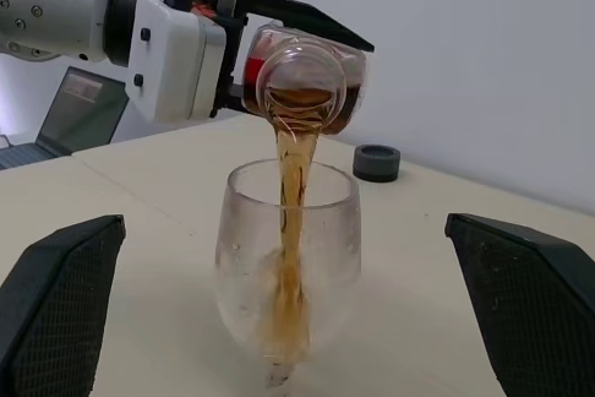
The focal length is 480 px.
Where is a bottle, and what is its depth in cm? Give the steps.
Pixel: (301, 77)
Endpoints: (245, 67), (359, 101)
Size in pixels = sqrt((359 - 245)^2 + (101 - 67)^2) = 119 px
Actual size ≈ 5.2 cm
Distance = focal length * actual size / size in pixels = 480 * 5.2 / 119 = 21.0 cm
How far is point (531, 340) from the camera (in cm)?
7.5
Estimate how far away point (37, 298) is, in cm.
6.5
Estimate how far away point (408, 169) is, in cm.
66.7
